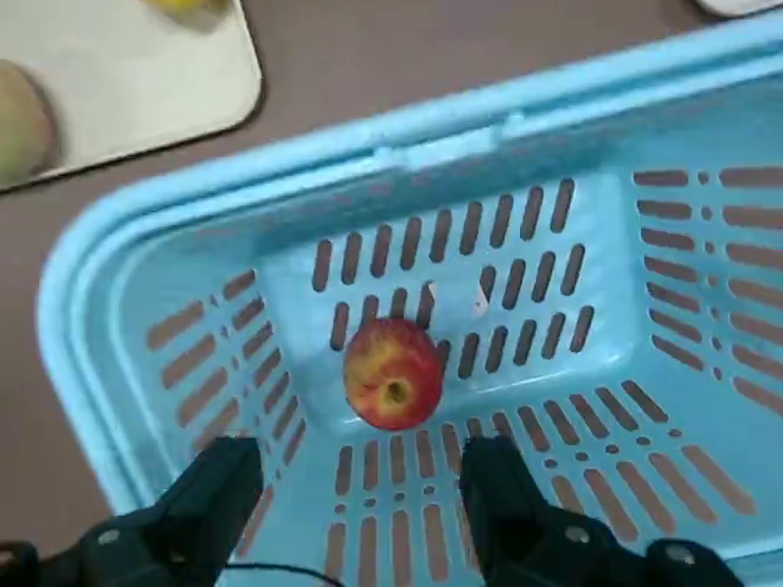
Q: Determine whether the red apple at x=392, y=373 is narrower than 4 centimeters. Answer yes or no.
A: no
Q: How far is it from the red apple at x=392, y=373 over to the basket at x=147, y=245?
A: 167 millimeters
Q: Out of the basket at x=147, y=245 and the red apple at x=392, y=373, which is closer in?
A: the basket
